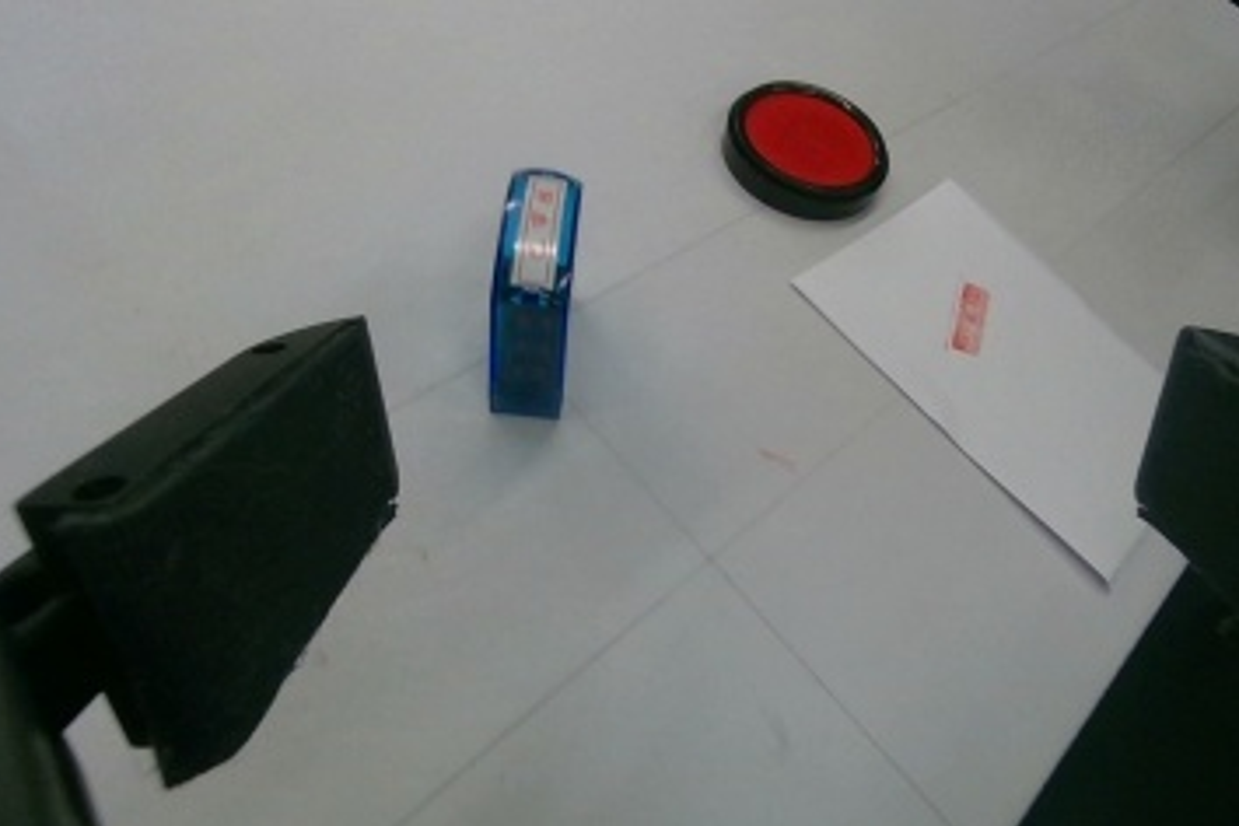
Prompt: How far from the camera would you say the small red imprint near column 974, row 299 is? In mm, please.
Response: Approximately 300mm.

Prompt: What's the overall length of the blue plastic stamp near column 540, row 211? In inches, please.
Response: Approximately 2.7in.

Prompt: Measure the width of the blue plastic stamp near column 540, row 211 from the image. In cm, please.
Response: Approximately 1.8cm.

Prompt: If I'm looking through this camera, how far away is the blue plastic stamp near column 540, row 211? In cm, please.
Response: Approximately 19.6cm.

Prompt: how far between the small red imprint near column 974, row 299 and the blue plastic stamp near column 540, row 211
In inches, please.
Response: Approximately 7.1in.

